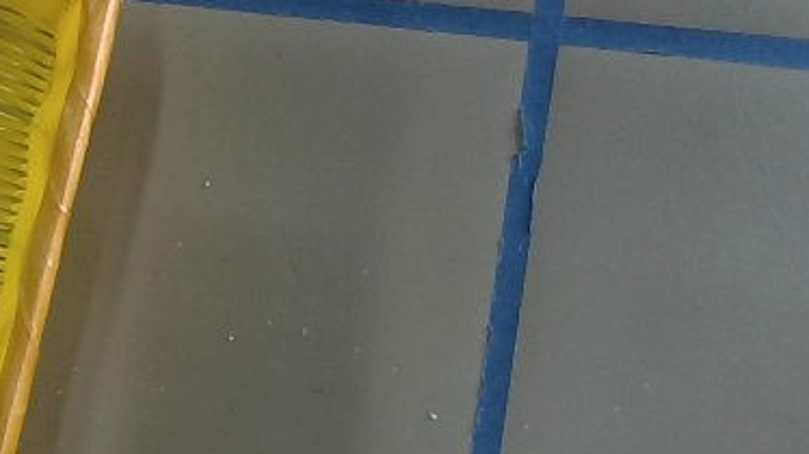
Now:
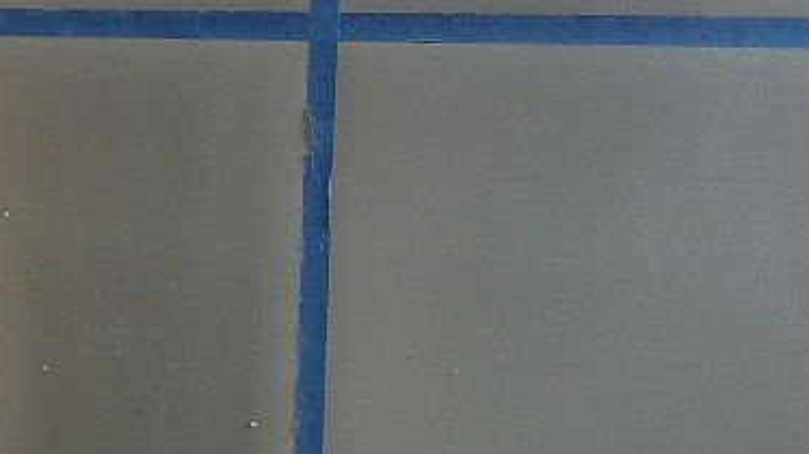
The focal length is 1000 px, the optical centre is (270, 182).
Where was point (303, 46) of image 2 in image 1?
[524, 46]
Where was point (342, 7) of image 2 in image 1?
[568, 11]
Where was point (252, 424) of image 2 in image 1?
[431, 417]
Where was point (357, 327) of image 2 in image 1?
[550, 332]
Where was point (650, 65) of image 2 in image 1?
out of view
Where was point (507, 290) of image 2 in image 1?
[708, 311]
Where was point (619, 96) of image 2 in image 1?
out of view
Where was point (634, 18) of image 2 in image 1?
out of view
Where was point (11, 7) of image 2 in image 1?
out of view
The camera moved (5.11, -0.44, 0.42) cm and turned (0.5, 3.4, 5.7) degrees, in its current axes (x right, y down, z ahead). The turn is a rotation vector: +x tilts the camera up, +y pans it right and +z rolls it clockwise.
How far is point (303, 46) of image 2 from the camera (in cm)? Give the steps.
Match in image 1: (524, 46)
Lens distortion: small
Corrected for the turn = (524, 46) rotated by (-0.5, -3.4, -5.7) degrees = (447, 35)
Disparity in x = 447 - 303 = 144 px
Pixels from centre = 447 - 270 = 177 px
Depth = (focal length · move right - pixels from centre · move ahead) / disparity = (1000 · 5.11 - 177 · 0.42) / 144 = (5110 - 74.34) / 144 = 5035.66 / 144 = 35.0 cm
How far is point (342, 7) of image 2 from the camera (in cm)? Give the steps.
Match in image 1: (568, 11)
Lens distortion: small
Corrected for the turn = (568, 11) rotated by (-0.5, -3.4, -5.7) degrees = (487, -3)
Disparity in x = 487 - 342 = 145 px
Pixels from centre = 487 - 270 = 217 px
Depth = (focal length · move right - pixels from centre · move ahead) / disparity = (1000 · 5.11 - 217 · 0.42) / 145 = (5110 - 91.14) / 145 = 5018.86 / 145 = 34.6 cm
